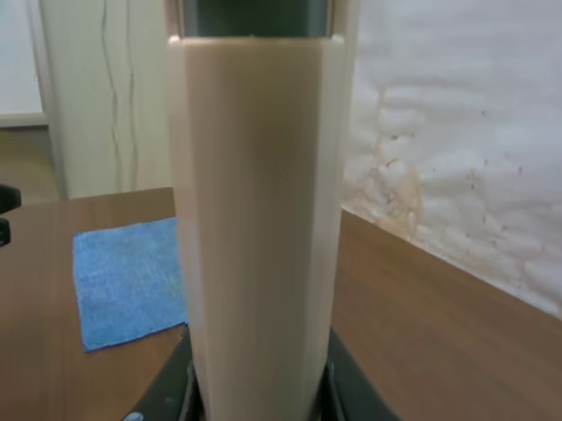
| camera depth of the table @ (x=471, y=339) | 415 millimetres |
| estimated depth of the point at (x=111, y=61) | 1210 millimetres |
| estimated depth of the point at (x=299, y=84) | 52 millimetres |
